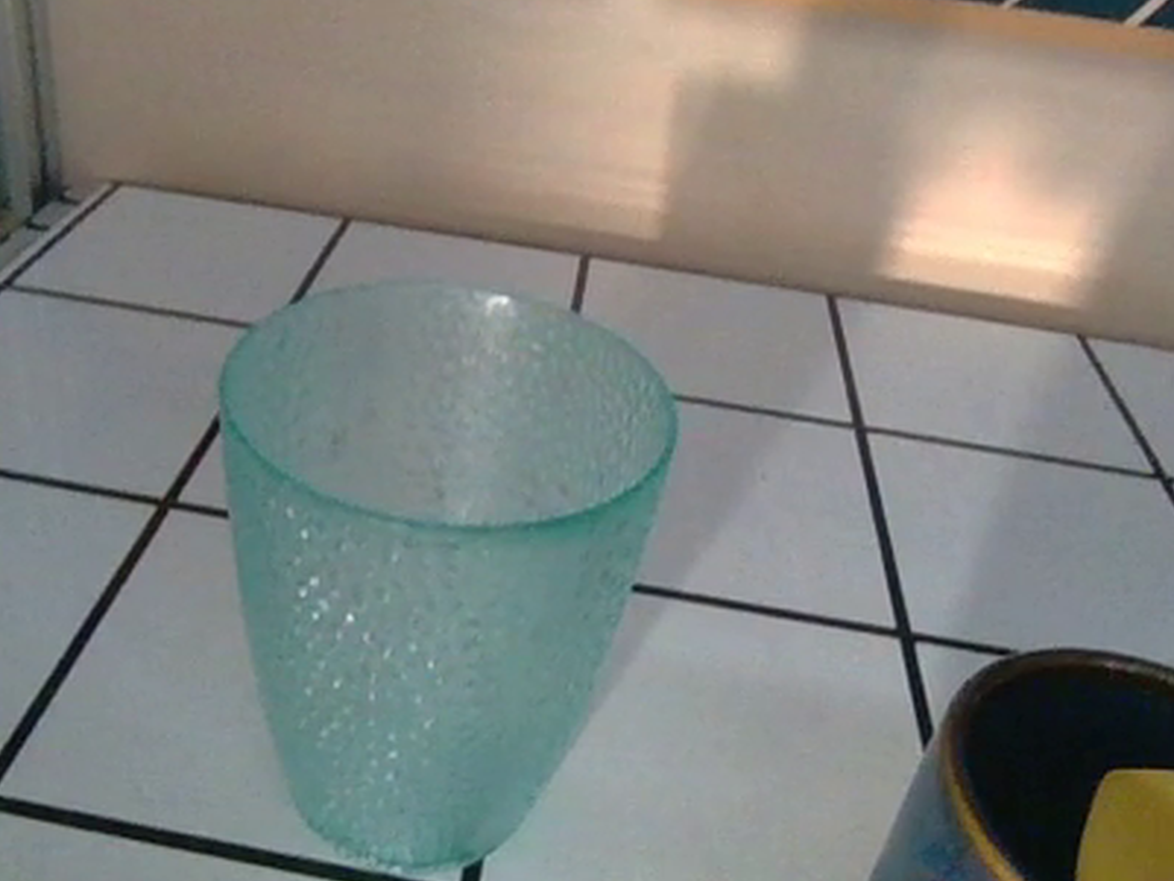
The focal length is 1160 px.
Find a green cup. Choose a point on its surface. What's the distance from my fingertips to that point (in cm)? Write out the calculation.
Where the fingertips would meet: pixel (507, 826), depth ≈ 9.4 cm
Green cup: pixel (446, 566), depth ≈ 16.8 cm
Forward = object depth - fingertip depth = 16.8 - 9.4 = 7.4 cm
Right of the fingertips ≈ -0.8 cm
Down from the fingertips ≈ -1.1 cm
Total distance = √(forward² + right² + down²) = √(7.4² + (-0.8)² + (-1.1)²) = 7.5 cm
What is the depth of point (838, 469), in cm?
36.3
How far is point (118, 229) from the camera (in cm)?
45.7
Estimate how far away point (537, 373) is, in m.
0.226
